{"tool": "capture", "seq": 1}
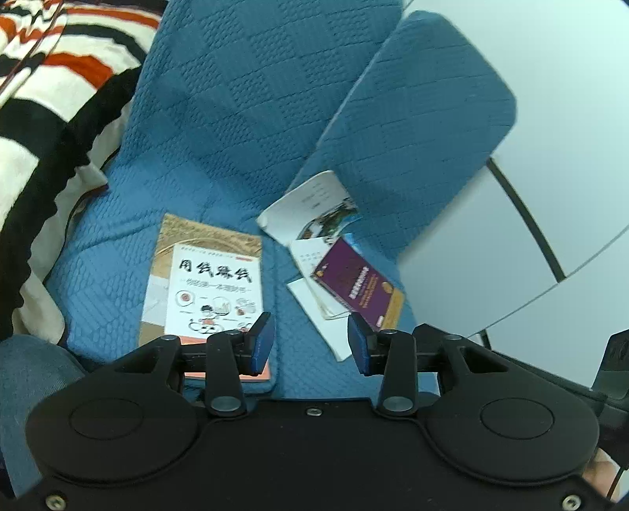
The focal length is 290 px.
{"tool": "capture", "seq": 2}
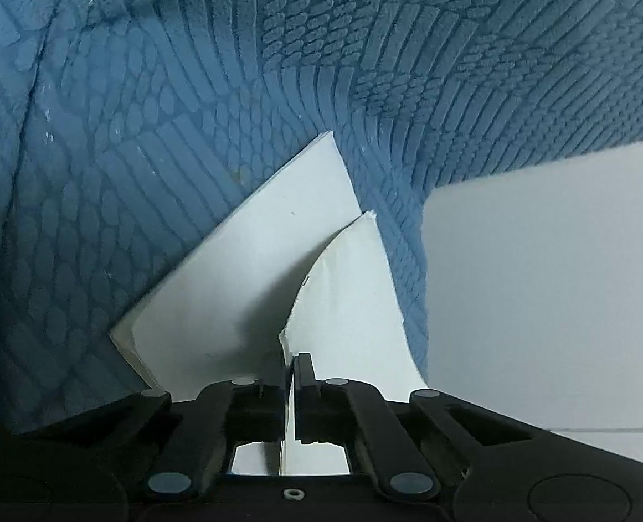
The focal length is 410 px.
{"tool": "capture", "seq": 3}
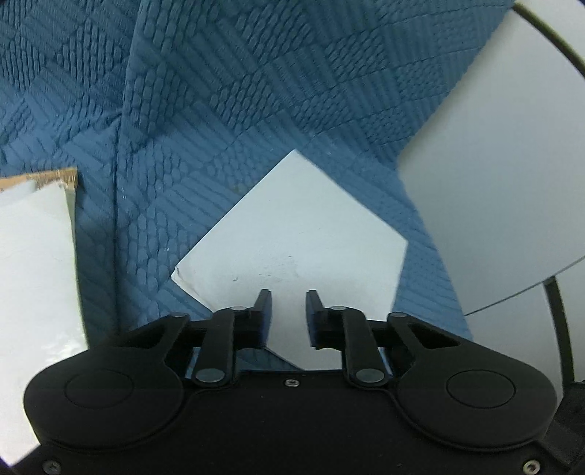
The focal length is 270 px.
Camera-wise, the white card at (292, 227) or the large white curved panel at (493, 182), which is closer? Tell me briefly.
The white card, it seems.

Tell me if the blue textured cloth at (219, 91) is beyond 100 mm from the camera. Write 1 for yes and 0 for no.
1

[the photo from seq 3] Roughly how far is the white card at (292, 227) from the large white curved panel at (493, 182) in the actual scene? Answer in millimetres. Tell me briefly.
Straight line: 299 mm.

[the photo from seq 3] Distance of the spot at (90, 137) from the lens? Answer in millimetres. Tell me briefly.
188 mm.

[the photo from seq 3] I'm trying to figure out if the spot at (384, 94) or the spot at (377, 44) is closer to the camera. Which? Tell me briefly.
The spot at (377, 44) is in front.

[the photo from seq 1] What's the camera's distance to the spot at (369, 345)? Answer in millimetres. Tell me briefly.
It's about 97 mm away.

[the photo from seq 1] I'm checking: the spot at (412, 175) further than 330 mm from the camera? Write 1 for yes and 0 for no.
1

